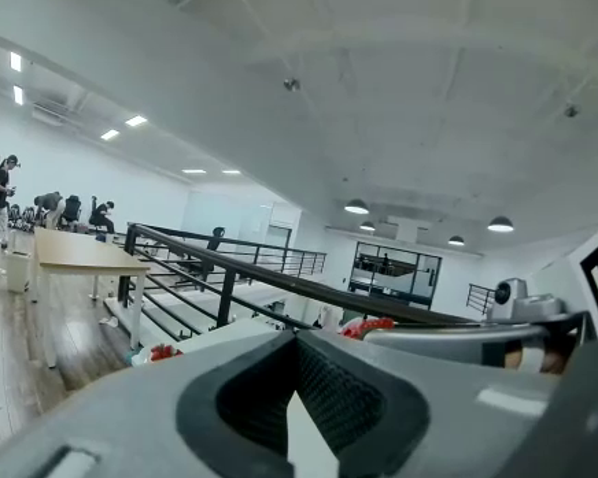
Give me the range from the camera to point [309, 59].
Approx. 2.3 metres
Quick one: point [231, 214] nearer the lens than point [254, 308]? Write 1 for yes and 0 for no.
0
Give me the range from the camera to point [177, 195].
Approx. 6.5 metres
Estimate how far from the lens point [436, 82] is.
Approx. 2.2 metres
How far is point [342, 139] from where the picture was taken?
Approx. 4.2 metres
